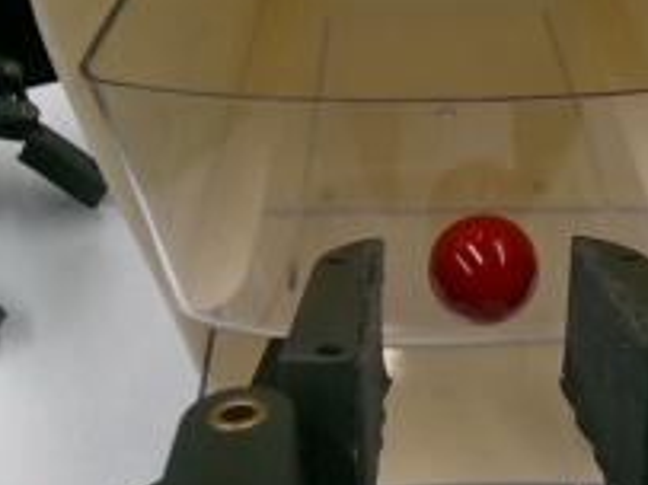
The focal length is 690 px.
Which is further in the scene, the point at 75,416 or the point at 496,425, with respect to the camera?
the point at 75,416

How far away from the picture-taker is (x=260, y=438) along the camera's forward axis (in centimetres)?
6.7

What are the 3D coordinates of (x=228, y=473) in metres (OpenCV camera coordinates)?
(-0.008, 0.020, 0.062)

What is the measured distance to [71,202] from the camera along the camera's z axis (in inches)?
13.80

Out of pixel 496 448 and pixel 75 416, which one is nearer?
pixel 496 448

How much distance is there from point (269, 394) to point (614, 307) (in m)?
0.042

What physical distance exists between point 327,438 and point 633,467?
3.5 cm

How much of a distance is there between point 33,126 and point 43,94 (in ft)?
0.347

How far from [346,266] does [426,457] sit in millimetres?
139

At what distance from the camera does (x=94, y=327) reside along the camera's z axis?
0.961 ft

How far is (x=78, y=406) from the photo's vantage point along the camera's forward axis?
26.6 cm

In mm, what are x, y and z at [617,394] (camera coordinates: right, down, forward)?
(35, 18, 79)

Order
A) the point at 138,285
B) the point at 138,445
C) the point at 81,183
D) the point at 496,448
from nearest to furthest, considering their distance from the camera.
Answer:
the point at 496,448, the point at 138,445, the point at 138,285, the point at 81,183

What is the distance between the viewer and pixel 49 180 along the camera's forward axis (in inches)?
13.40

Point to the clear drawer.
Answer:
(461, 151)

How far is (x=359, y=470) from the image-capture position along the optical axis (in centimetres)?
7.6

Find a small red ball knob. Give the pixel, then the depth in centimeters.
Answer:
(483, 266), 11.1 centimeters

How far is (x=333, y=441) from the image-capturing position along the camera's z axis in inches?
2.96

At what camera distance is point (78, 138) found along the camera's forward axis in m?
0.389
